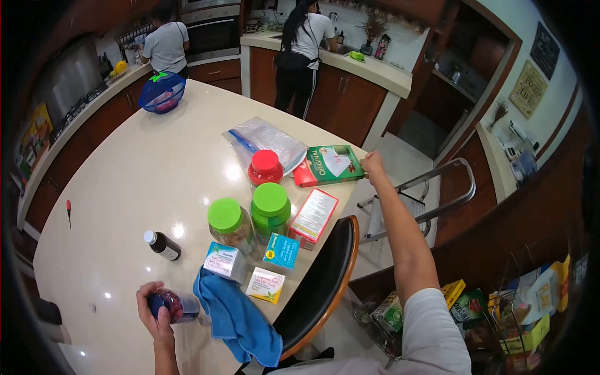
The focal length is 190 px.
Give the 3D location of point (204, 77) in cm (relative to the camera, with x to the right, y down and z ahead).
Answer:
(-114.3, -129.9, 175.5)

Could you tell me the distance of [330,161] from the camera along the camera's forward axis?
0.57 metres

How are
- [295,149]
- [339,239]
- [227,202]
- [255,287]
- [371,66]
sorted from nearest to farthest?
[255,287] < [227,202] < [339,239] < [295,149] < [371,66]

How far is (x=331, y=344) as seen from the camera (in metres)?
1.00

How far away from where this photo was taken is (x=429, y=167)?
2.05 meters

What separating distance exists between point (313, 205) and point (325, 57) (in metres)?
1.40

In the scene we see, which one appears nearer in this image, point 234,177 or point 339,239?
point 339,239

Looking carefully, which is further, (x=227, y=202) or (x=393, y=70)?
(x=393, y=70)

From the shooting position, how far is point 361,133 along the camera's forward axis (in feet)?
5.89

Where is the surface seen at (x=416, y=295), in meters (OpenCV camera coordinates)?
(0.167, 0.155, 0.214)

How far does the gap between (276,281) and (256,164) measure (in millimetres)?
231

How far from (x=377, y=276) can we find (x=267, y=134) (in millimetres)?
803

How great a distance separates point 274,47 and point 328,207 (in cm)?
148.1

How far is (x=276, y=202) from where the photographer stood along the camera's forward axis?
319mm

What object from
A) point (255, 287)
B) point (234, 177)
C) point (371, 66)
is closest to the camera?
point (255, 287)

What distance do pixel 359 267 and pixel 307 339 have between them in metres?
1.21

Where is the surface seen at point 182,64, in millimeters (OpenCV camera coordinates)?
(-1097, -1140, 1234)

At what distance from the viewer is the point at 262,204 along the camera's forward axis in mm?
314

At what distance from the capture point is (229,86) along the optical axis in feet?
6.41

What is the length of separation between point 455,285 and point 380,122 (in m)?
1.59

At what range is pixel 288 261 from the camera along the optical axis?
0.30 m

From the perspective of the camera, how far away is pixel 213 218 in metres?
0.28
